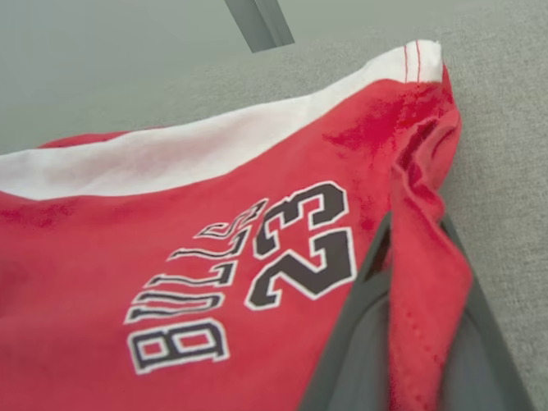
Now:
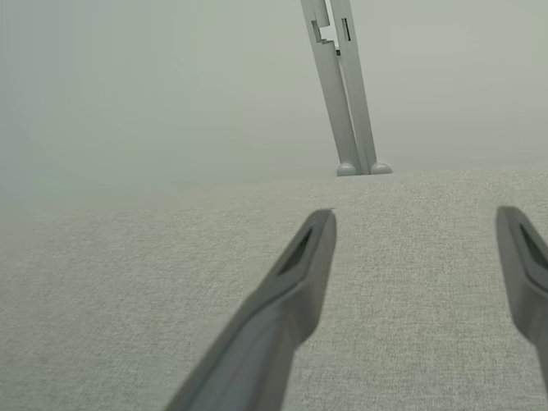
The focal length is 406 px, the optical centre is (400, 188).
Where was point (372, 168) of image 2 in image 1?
hidden
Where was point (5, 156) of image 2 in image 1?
out of view
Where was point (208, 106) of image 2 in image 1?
[68, 5]
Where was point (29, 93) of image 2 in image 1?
out of view
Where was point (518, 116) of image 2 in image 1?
out of view
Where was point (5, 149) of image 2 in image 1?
out of view
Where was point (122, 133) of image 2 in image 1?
out of view
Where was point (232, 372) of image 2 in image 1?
on the gripper
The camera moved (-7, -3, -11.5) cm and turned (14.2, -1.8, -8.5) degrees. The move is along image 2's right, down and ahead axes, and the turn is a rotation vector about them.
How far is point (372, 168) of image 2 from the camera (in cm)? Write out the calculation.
Same point in image 1: hidden, so can't triangulate
Depth ≈ 77.6 cm
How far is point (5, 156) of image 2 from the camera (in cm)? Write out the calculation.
Same point in image 1: out of view, so can't triangulate
Depth ≈ 86.6 cm
